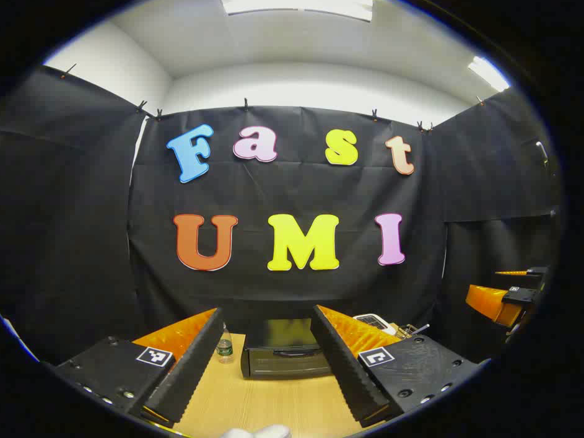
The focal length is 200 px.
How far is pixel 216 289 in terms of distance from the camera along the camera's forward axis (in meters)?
0.805

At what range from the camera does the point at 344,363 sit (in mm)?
69

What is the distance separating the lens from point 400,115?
1122mm

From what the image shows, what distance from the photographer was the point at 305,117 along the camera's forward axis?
98.4cm

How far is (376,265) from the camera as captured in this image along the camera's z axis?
2.922 feet

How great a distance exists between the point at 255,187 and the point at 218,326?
839 mm

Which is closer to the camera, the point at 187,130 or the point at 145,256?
the point at 145,256

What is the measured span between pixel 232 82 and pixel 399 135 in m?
1.193

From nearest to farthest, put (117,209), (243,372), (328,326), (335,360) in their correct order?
1. (335,360)
2. (328,326)
3. (243,372)
4. (117,209)

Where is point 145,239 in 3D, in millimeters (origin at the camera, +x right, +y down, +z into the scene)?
(-704, 109, 758)

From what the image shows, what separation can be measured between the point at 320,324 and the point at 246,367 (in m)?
0.490

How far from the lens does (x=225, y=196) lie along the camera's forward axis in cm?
88.4

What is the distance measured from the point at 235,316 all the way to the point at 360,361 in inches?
35.46

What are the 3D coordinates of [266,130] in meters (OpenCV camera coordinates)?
(-0.123, -0.534, 0.946)

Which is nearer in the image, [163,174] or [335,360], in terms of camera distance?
[335,360]

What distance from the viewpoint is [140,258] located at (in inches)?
29.37

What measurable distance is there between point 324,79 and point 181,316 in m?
1.884

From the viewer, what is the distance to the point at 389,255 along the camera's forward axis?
2.945 ft

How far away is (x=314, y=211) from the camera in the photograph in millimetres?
936

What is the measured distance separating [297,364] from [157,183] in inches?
41.75

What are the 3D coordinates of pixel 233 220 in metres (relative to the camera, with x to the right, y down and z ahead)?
(-0.266, 0.009, 0.876)

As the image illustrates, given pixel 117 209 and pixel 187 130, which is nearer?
pixel 117 209

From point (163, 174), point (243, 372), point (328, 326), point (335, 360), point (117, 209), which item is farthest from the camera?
point (163, 174)
